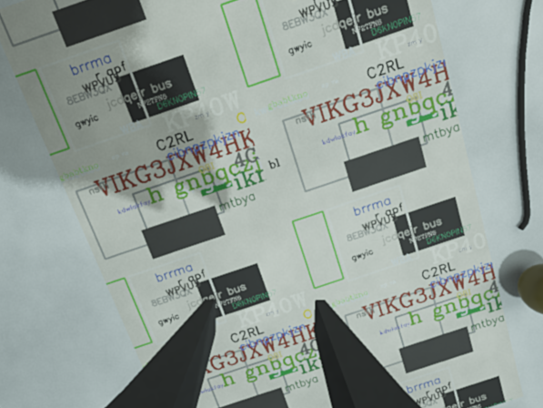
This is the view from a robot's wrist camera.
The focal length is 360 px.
Say the depth of the ball at (540, 289).
18.6 cm
In three-dimensional space, how far apart are the ball at (540, 289) and the point at (209, 175)?
18.2 cm
i need the depth for the point at (60, 317)
19.8 cm
distance from camera to the point at (136, 173)?
18.8 cm
What's the straight distance from the point at (305, 81) over to the point at (136, 173)?
10.0 cm
